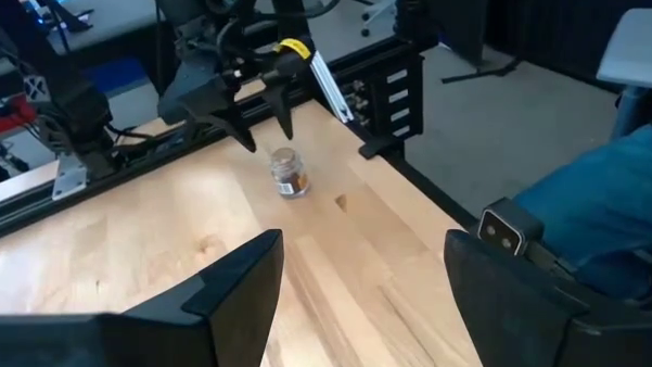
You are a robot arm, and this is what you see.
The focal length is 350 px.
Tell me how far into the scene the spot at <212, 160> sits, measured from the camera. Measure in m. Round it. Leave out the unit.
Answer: 0.57
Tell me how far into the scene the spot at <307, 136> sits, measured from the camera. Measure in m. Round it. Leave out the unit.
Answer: 0.56
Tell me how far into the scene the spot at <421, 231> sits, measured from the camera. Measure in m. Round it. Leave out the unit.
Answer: 0.38
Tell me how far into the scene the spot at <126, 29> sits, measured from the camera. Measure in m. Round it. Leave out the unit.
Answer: 0.73
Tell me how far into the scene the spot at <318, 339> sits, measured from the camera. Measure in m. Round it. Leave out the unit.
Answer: 0.31
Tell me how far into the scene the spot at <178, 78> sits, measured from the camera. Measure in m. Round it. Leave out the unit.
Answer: 0.36
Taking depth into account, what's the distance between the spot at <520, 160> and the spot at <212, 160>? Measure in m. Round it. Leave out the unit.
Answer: 1.42
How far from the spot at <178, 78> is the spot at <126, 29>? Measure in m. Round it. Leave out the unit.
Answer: 0.50
